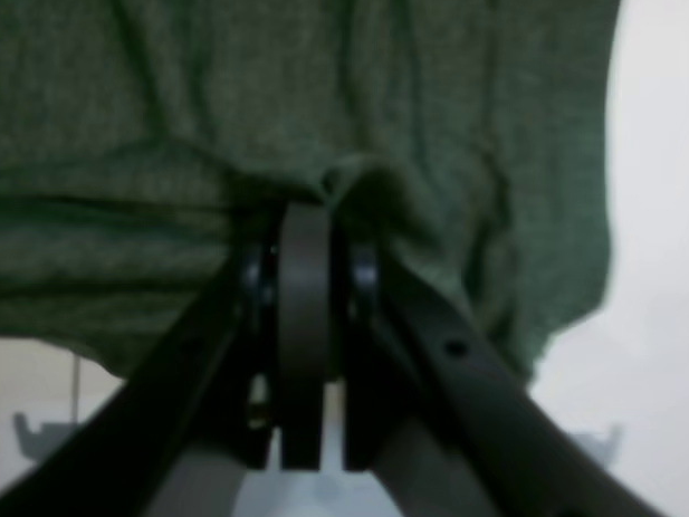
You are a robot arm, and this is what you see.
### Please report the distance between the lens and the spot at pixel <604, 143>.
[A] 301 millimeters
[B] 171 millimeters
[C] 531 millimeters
[B] 171 millimeters

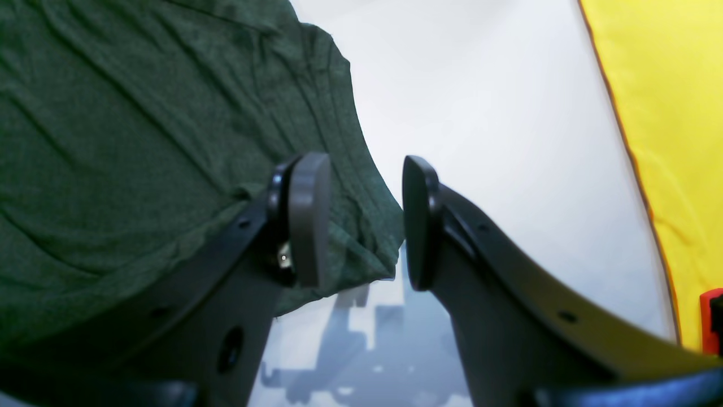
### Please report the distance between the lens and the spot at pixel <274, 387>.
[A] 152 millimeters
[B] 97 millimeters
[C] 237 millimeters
[C] 237 millimeters

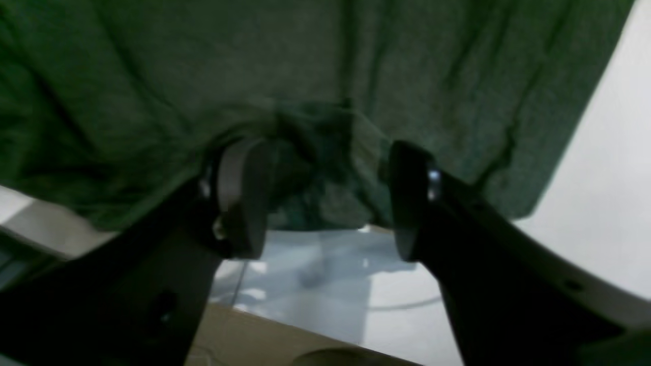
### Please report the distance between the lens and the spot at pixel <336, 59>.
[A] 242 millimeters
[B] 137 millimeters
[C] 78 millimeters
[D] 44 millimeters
[B] 137 millimeters

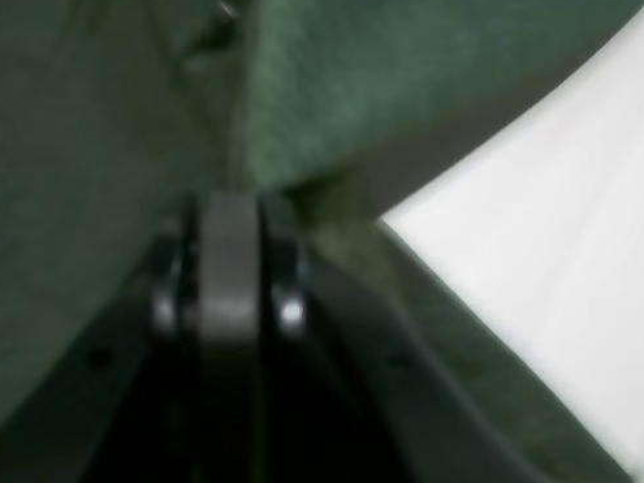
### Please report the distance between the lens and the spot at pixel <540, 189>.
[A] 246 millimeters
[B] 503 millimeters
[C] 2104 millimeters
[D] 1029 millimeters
[A] 246 millimeters

